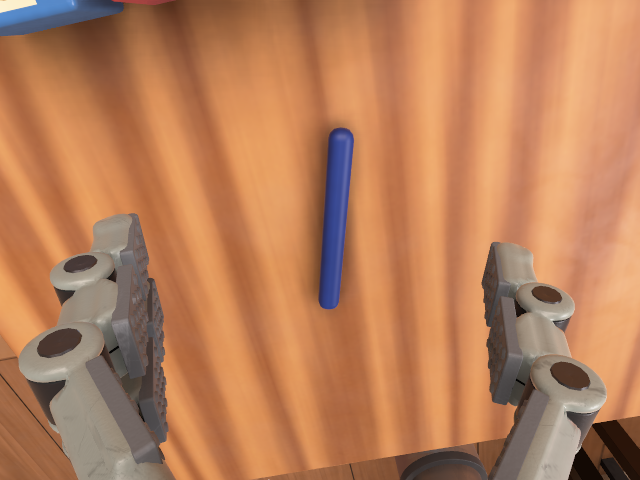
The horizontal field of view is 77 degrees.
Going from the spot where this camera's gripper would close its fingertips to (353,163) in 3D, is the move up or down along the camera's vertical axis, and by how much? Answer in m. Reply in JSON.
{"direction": "up", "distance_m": 0.053}

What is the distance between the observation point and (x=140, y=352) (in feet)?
0.312

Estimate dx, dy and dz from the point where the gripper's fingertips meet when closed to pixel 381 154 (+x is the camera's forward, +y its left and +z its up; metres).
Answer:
(0.087, -0.035, 0.058)

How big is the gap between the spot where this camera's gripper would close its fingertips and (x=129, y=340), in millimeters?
71

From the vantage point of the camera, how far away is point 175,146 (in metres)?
0.225

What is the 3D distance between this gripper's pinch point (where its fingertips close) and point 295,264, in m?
0.121

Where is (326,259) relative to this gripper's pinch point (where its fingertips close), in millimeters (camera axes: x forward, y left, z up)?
(104, -4, -3)

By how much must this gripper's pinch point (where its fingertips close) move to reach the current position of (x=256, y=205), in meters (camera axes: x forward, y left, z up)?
(0.098, 0.038, 0.030)

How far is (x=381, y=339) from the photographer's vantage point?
11.82 inches

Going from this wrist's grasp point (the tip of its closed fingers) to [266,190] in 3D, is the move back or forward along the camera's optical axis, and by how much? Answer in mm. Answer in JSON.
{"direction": "forward", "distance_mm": 94}

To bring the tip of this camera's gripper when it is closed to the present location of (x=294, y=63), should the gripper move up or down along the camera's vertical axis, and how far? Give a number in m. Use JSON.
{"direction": "up", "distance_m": 0.099}

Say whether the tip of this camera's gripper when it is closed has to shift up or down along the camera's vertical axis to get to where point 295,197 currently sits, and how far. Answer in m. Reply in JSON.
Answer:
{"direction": "up", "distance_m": 0.035}

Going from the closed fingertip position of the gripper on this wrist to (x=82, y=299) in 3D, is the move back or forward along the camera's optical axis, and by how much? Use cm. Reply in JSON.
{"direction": "back", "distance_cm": 5.0}

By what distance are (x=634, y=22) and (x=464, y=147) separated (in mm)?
99

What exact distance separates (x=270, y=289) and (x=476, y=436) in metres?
0.240

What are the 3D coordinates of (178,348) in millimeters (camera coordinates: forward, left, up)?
(295, 103, -79)

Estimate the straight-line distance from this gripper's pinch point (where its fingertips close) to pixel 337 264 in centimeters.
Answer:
10.6

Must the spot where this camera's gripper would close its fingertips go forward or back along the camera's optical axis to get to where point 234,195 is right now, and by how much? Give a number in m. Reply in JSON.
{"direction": "forward", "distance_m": 0.095}

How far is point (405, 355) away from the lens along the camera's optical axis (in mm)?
309

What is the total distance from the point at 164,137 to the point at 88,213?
0.069 metres
